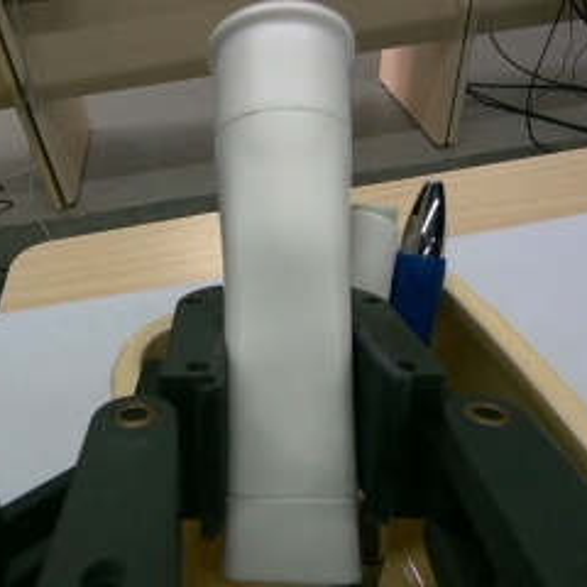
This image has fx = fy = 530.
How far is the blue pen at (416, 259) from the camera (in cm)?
11.9
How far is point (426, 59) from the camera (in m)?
1.605
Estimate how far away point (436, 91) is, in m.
1.592
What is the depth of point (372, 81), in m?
2.009
